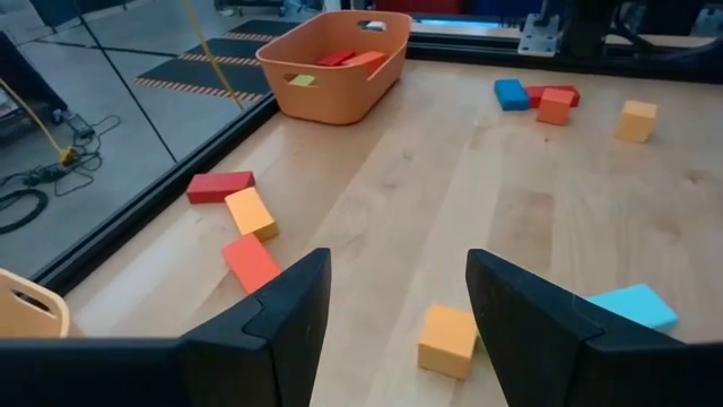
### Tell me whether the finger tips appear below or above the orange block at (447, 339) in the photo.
In the photo, the finger tips are above the orange block at (447, 339).

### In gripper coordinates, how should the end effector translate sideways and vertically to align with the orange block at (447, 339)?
Move 37 mm to the right and 87 mm down.

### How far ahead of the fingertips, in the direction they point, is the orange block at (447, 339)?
Roughly 74 mm ahead of the tips.

